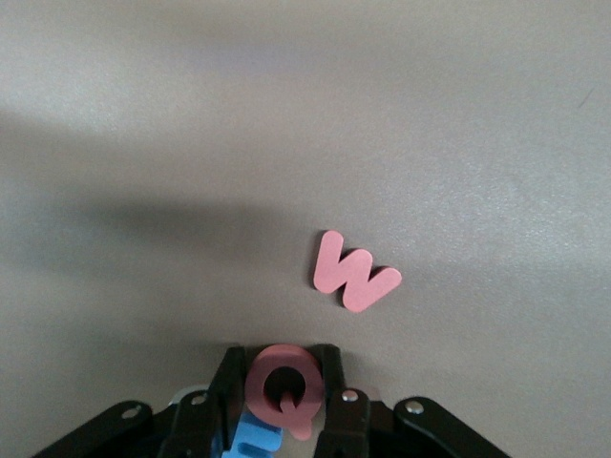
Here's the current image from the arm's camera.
Not the pixel distance, the real one: how far is pixel (520, 315) from the blue letter at (253, 440) (centimeters)? Number only.

12.3

Is pixel (452, 96) nearer than 30 cm to the camera or not? Yes or no?

Yes

How far is pixel (183, 49) from me, looking through this camera (centimeters)? Number only.

15.9

please estimate depth for the blue letter at (253, 440)
(in centimeters) Number only.

15.2

What's the length of the vector from pixel (212, 237) to pixel (548, 164) (centimeters)? Number only.

14.4

Pixel (520, 315) is how far from the camera (centimeters)? Number only.

15.3

